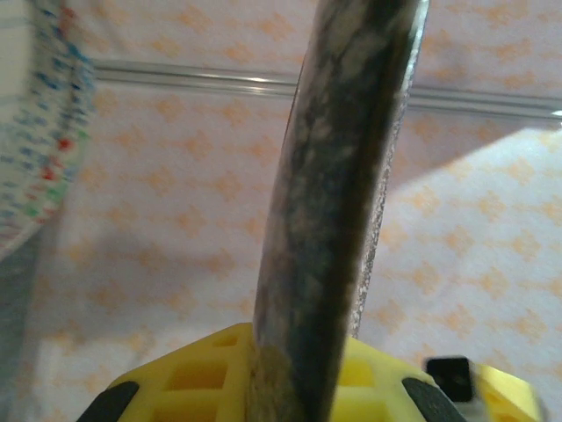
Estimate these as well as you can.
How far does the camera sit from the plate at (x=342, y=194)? 5.0 cm
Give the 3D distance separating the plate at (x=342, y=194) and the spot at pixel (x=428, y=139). 68.6 cm
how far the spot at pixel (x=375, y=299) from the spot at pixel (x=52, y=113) 56.1 cm
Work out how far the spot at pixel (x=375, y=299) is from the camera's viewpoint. 61.4 cm
